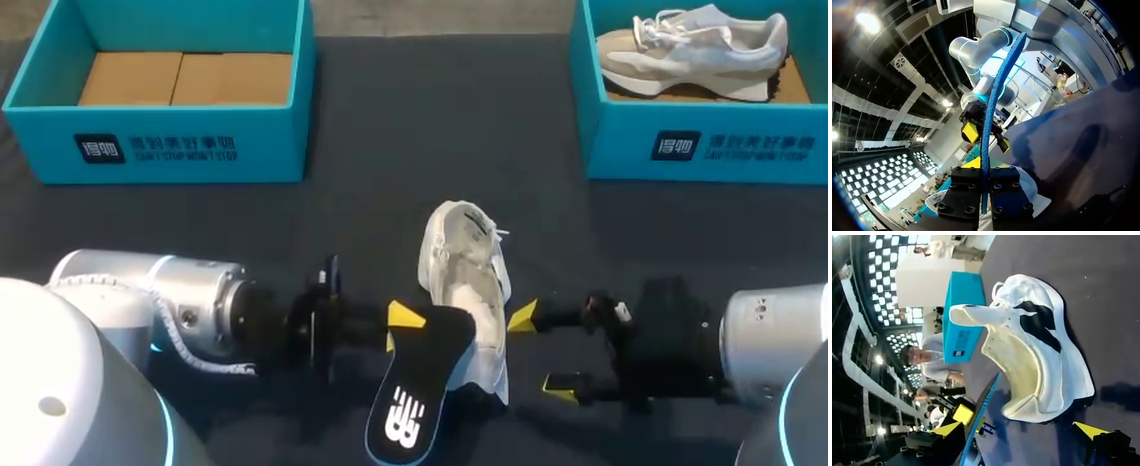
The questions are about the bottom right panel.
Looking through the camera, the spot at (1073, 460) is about 174 mm away.
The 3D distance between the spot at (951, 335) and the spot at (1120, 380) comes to 562 mm.
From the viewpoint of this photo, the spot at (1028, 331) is 179 mm away.
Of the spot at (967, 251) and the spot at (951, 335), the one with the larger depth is the spot at (967, 251).
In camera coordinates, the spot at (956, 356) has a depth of 737 mm.
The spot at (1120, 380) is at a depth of 122 mm.
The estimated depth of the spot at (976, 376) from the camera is 690 mm.
